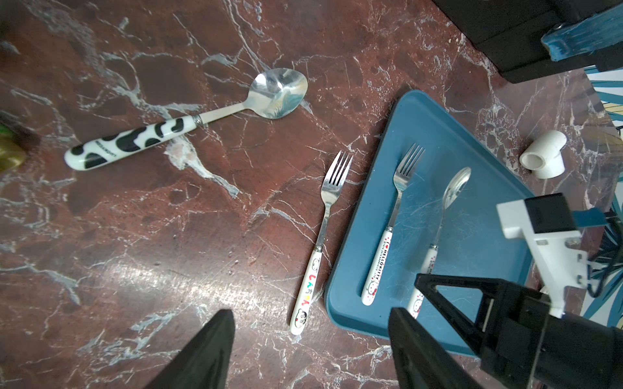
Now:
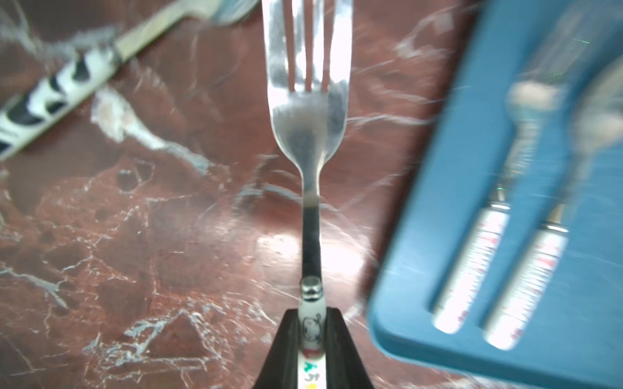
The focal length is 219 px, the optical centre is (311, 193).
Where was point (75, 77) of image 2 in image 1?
[173, 128]
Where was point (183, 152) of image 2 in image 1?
[223, 182]
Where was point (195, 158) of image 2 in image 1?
[231, 187]
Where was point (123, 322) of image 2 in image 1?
[133, 316]
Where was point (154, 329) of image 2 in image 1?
[161, 321]
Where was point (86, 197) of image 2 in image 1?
[139, 206]
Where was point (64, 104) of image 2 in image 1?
[157, 142]
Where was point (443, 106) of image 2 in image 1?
[366, 177]
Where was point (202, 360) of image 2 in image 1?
hidden
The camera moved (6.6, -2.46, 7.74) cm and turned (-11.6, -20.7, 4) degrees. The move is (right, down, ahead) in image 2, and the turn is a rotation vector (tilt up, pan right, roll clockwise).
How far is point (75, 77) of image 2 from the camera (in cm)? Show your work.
In image 1: (173, 128)
Lens distortion: small
With the camera's turn undone = (173, 128) rotated by (11.6, 20.7, -4) degrees = (256, 96)
Disparity in x = 256 - 75 = 181 px
Pixels from centre = 256 - 311 = -55 px
Depth = (focal length * move right - pixels from centre * move ahead) / disparity = (219 * 6.6 - (-55) * 7.74) / 181 = (1445.4 - (-425.7)) / 181 = 1871.1 / 181 = 10.3 cm
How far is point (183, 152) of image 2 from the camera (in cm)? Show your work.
In image 1: (223, 182)
Lens distortion: small
With the camera's turn undone = (223, 182) rotated by (11.6, 20.7, -4) degrees = (303, 142)
Disparity in x = 303 - 183 = 120 px
Pixels from centre = 303 - 311 = -8 px
Depth = (focal length * move right - pixels from centre * move ahead) / disparity = (219 * 6.6 - (-8) * 7.74) / 120 = (1445.4 - (-61.92)) / 120 = 1507.32 / 120 = 12.6 cm
